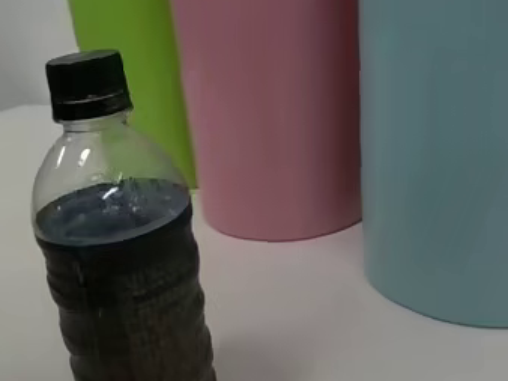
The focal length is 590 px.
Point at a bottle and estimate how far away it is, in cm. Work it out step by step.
Location: (119, 244)
Endpoints: (46, 273), (192, 236)
Size in the image = sqrt((192 - 46)^2 + (273 - 236)^2) = 151 px
True size ≈ 6.3 cm
Distance = focal length * true size / size in the image = 590 * 6.3 / 151 = 24.6 cm
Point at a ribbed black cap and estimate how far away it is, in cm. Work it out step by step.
Location: (101, 80)
Endpoints: (50, 90), (124, 79)
Size in the image = sqrt((124 - 50)^2 + (90 - 79)^2) = 75 px
True size ≈ 2.8 cm
Distance = focal length * true size / size in the image = 590 * 2.8 / 75 = 22.0 cm
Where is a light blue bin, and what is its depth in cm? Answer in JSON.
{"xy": [459, 30], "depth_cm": 27.3}
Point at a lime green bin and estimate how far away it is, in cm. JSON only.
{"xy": [127, 0], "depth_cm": 49.7}
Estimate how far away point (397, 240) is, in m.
0.355
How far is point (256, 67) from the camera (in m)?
0.403
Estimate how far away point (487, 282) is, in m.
0.327
